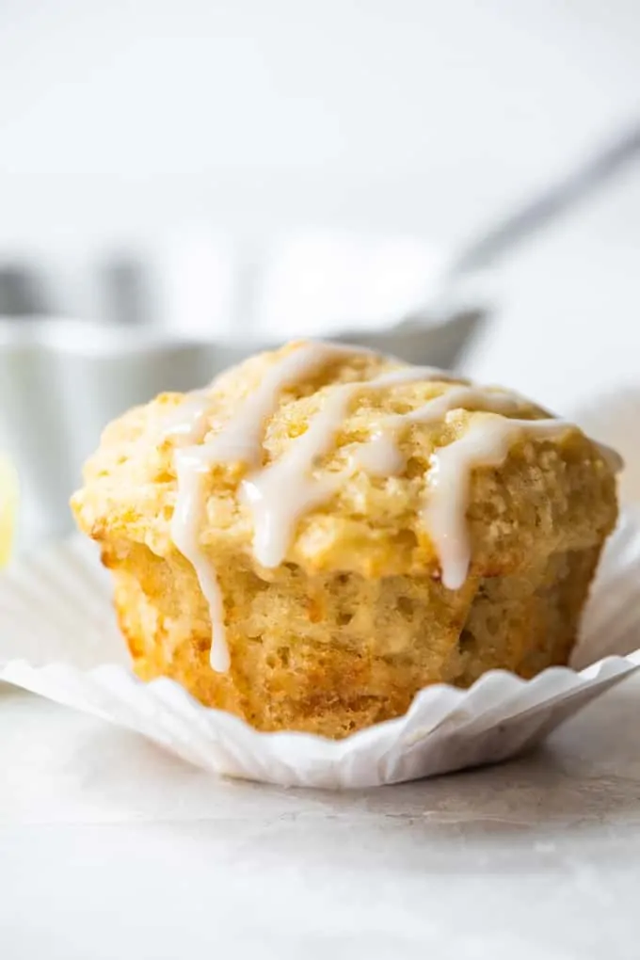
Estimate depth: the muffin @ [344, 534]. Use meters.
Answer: Estimated at 0.259 m.
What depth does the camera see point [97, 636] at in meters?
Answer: I'd say 0.318 m.
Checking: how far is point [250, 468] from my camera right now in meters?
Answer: 0.270 m from the camera.
